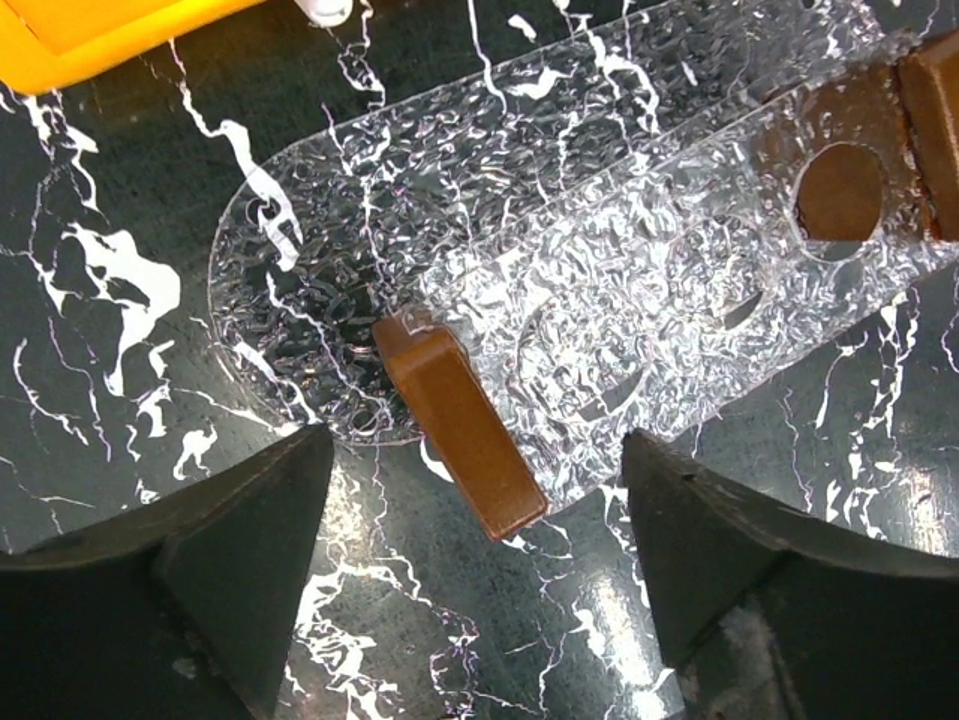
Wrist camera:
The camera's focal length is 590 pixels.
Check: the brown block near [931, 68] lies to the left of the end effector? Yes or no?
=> No.
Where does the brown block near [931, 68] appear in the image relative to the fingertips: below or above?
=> The brown block near [931, 68] appears above the fingertips in the image.
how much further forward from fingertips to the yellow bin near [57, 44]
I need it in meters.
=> 0.079 meters forward.
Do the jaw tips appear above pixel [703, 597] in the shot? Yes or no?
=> Yes.
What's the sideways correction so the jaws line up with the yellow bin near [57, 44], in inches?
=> Maybe 4.3 inches to the left.
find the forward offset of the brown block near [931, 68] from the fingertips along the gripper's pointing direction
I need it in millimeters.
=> 87 millimeters or so.
